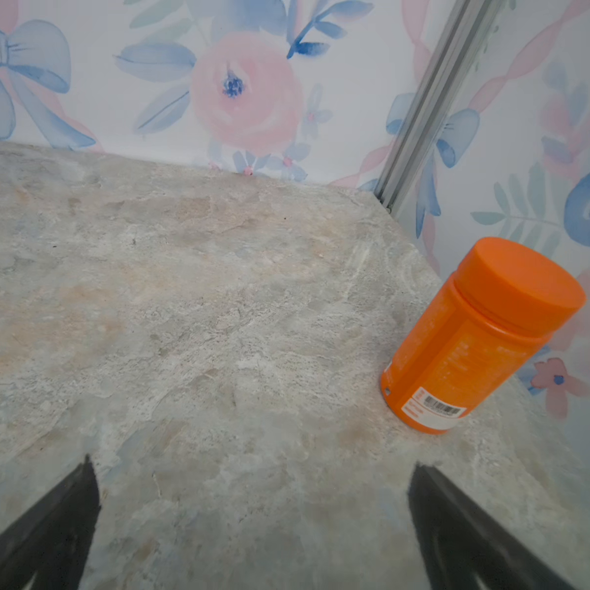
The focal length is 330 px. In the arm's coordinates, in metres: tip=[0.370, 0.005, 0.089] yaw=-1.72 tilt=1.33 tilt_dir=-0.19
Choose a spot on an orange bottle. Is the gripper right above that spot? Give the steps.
Orange bottle: at (479, 337)
Going straight down, the gripper lands at: (217, 563)
Gap right in the image ≈ 0.114 m
Gap up in the image ≈ 0.071 m
Image right, in the arm's axes = (cos(yaw), sin(yaw)) = (cos(-1.72), sin(-1.72)) = (-0.149, -0.989)
Image up, in the arm's axes = (-sin(yaw), cos(yaw)) = (0.989, -0.149)
Move = gap right × image right + gap up × image up = 0.114 × (-0.149, -0.989) + 0.071 × (0.989, -0.149) = (0.053, -0.123) m
Target = tip + move = (0.370, 0.005) + (0.053, -0.123) = (0.423, -0.118) m
Length of the move = √(0.053² + (-0.123)²) = 0.134 m
Lined up (within 0.02 m)? 0.134 ≥ 0.02, so no
